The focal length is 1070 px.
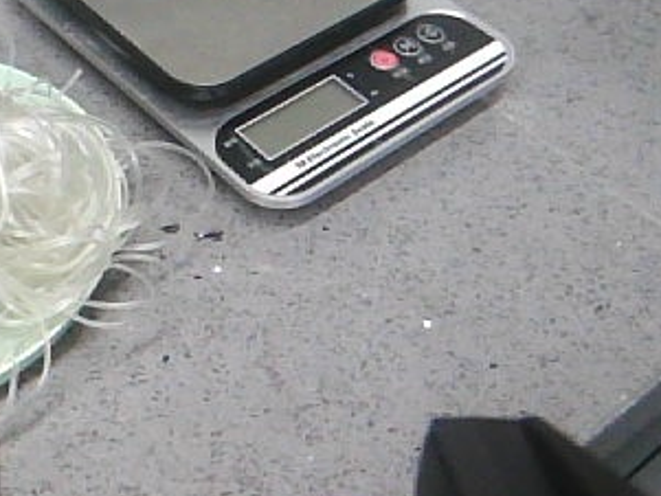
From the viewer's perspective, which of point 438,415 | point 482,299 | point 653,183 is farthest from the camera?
point 653,183

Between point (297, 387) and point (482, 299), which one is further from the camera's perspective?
point (482, 299)

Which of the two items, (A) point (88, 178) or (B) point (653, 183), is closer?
(A) point (88, 178)

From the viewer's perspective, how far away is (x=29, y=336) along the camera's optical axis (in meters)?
0.355

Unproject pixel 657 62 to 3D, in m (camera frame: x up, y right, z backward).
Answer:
(0.084, 0.147, -0.508)

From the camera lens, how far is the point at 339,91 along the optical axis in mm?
445

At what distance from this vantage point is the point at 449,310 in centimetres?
40.3

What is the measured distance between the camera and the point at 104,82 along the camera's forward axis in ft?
1.534

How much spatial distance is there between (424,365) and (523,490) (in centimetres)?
28.6

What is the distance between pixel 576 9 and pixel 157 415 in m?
0.297

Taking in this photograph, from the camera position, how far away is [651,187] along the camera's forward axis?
17.85 inches

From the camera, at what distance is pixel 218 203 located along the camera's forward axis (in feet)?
1.403

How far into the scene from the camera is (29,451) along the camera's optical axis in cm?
34.8

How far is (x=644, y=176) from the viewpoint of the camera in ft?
1.503

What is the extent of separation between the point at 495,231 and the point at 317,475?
0.131 m

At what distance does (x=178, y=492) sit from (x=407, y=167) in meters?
0.174

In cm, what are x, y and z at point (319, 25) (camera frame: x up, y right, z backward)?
(9.3, -0.5, -45.3)

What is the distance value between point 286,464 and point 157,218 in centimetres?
11.8

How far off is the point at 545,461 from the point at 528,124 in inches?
15.09

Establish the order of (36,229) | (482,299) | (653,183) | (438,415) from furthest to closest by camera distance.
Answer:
(653,183), (482,299), (438,415), (36,229)

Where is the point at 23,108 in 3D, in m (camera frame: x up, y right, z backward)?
(0.048, -0.105, -0.361)

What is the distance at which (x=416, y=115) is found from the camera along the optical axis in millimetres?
442

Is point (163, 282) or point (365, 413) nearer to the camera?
point (365, 413)
